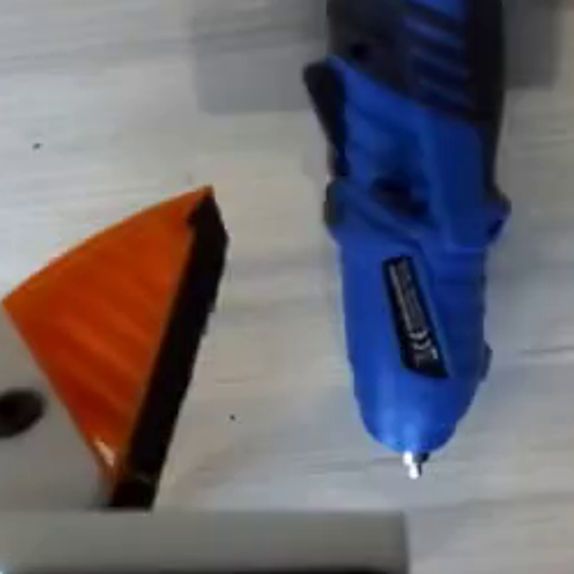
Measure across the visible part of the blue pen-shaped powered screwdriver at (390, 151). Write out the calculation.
True size ~ 4.8 cm
Opposite edges: (329, 154), (496, 148)
Apparent size = sqrt((496 - 329)**2 + (154 - 148)**2) = 167 px
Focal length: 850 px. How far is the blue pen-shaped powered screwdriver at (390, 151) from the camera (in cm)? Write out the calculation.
Depth = focal length * true size / apparent size = 850 * 4.8 / 167 = 24.4 cm
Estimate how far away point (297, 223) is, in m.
0.299
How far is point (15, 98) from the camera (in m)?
0.269
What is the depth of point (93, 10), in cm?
25.8
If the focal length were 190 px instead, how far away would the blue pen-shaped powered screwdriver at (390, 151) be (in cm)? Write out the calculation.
Depth = focal length * true size / apparent size = 190 * 4.8 / 167 = 5.5 cm
